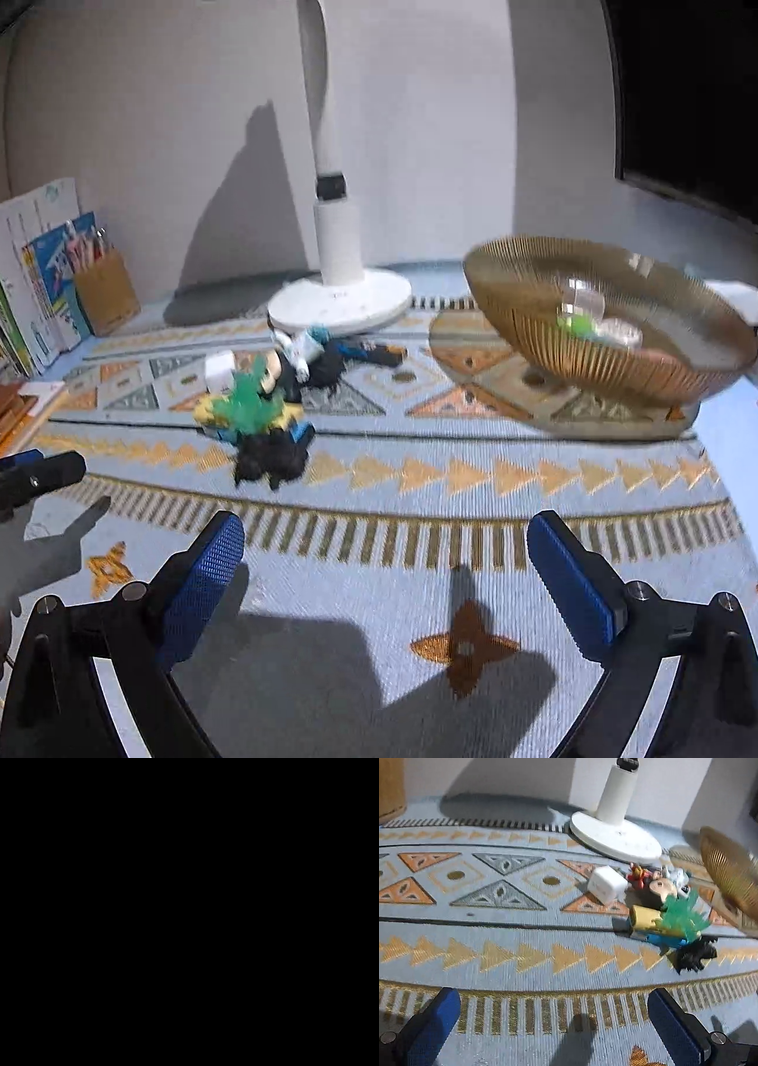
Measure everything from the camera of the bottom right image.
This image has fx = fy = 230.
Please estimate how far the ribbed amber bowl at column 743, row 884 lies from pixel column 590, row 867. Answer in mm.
around 230 millimetres
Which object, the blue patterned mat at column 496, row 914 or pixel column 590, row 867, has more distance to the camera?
pixel column 590, row 867
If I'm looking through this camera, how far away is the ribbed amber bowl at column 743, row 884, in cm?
around 25.6 centimetres
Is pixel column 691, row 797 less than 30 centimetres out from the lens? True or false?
false
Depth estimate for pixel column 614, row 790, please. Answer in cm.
around 32.2 centimetres
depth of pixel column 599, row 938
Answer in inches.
around 7.6 inches
